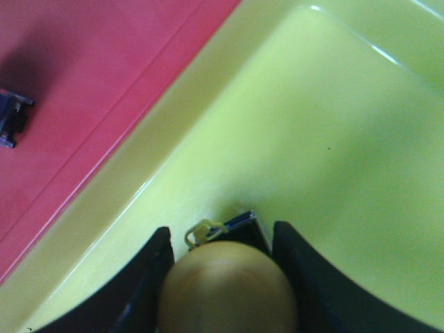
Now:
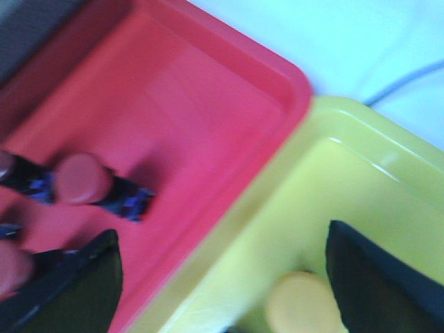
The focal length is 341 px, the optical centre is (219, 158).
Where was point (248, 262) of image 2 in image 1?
[172, 201]
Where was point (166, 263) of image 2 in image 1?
[38, 210]
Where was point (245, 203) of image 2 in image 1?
[161, 115]
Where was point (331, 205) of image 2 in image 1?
[294, 114]
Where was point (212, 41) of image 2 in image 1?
out of view
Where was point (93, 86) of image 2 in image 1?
out of view
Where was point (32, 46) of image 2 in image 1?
out of view
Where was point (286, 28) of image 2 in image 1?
out of view
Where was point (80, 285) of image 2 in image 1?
on the gripper
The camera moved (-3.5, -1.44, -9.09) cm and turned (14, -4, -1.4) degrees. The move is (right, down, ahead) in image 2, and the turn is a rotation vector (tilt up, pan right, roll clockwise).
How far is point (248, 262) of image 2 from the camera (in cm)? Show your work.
Match in image 1: (172, 201)
Lens distortion: small
Corrected for the turn = (172, 201) rotated by (-14, 4, 1.4) degrees = (192, 289)
Shift in x = 192 - 248 = -56 px
Pixels from centre = 192 - 219 = -27 px
Depth = (focal length × move right - pixels from centre × move ahead) / shift = (341 × (-3.5) - (-27) × (-9.09)) / (-56) = (-1193.5 - 245.43) / (-56) = -1438.93 / (-56) = 25.7 cm
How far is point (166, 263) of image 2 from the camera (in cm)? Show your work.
Match in image 1: (38, 210)
Lens distortion: small
Corrected for the turn = (38, 210) rotated by (-14, 4, 1.4) degrees = (54, 292)
Shift in x = 54 - 166 = -112 px
Pixels from centre = 54 - 219 = -165 px
Depth = (focal length × move right - pixels from centre × move ahead) / shift = (341 × (-3.5) - (-165) × (-9.09)) / (-112) = (-1193.5 - 1499.85) / (-112) = -2693.35 / (-112) = 24.0 cm
